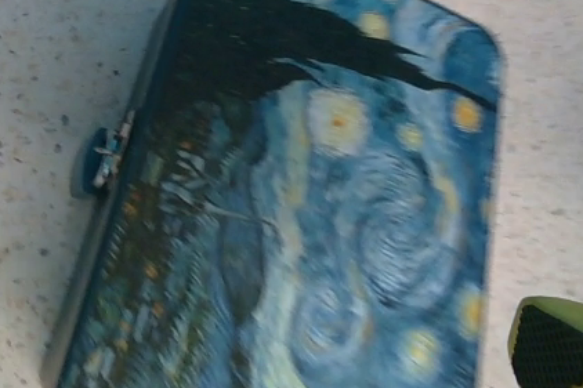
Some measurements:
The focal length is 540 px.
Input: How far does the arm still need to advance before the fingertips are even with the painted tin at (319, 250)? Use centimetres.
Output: Around 6.0 cm.
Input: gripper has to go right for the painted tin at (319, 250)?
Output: Yes.
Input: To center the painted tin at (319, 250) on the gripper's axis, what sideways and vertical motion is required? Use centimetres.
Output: Right by 2.3 cm / down by 3.4 cm.
